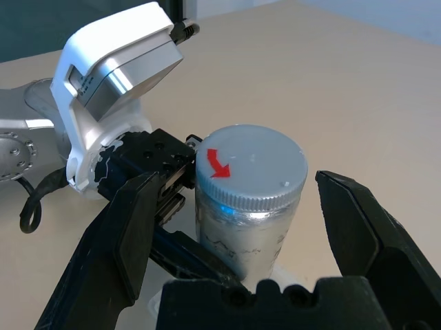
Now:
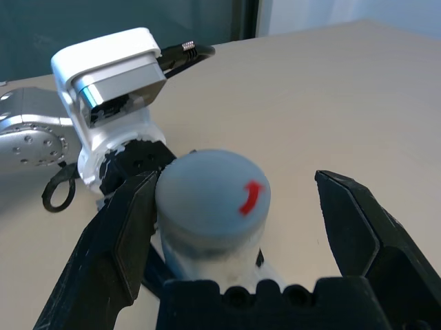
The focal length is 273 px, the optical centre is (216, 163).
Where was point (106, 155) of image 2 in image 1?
[101, 153]
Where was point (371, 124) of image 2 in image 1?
[319, 99]
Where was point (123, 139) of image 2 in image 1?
[117, 133]
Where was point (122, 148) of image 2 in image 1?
[120, 143]
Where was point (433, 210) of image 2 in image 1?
[383, 169]
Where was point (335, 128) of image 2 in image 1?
[289, 106]
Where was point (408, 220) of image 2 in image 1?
[366, 181]
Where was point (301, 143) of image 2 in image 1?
[261, 123]
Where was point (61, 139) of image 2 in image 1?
[29, 146]
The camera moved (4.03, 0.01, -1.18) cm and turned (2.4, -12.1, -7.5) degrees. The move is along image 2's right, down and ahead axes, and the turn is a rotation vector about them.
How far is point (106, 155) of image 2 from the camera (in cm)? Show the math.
In image 1: (101, 153)
Lens distortion: small
Corrected for the turn = (101, 153) rotated by (-2.4, 12.1, 7.5) degrees = (166, 154)
Parallax in x = 166 - 106 = 60 px
Pixels from centre = 166 - 216 = -50 px
Depth = (focal length * move right - pixels from centre * move ahead) / parallax = (273 * 4.03 - (-50) * (-1.18)) / 60 = (1100.19 - 59) / 60 = 1041.19 / 60 = 17.4 cm
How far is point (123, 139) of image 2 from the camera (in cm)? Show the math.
In image 1: (117, 133)
Lens distortion: small
Corrected for the turn = (117, 133) rotated by (-2.4, 12.1, 7.5) degrees = (182, 137)
Parallax in x = 182 - 123 = 59 px
Pixels from centre = 182 - 216 = -34 px
Depth = (focal length * move right - pixels from centre * move ahead) / parallax = (273 * 4.03 - (-34) * (-1.18)) / 59 = (1100.19 - 40.12) / 59 = 1060.07 / 59 = 18.0 cm
